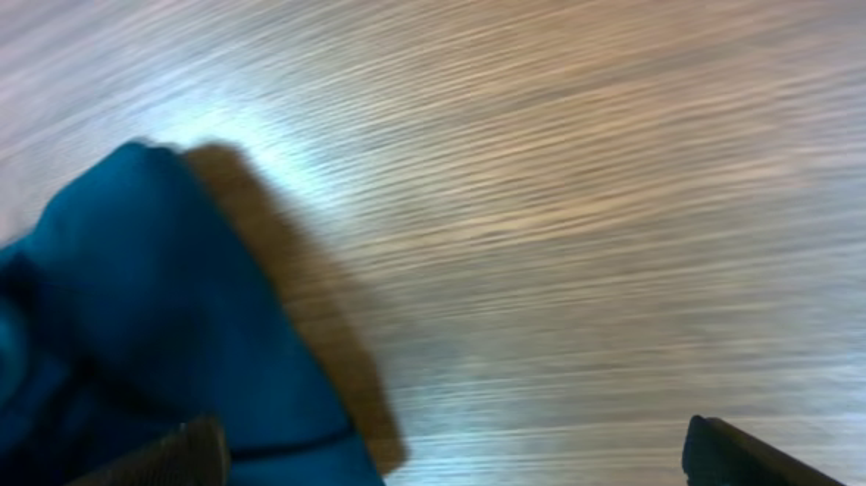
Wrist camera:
Prompt: Would the gripper have to move left or right to meet the blue fabric located at (152,342)? Reply in plain English.
Response: The answer is left.

Prompt: If we only count the gripper's forward direction, how far is the blue fabric located at (152,342) from the fingertips in inches? Reply in plain English.
Response: Close to 4.1 inches.

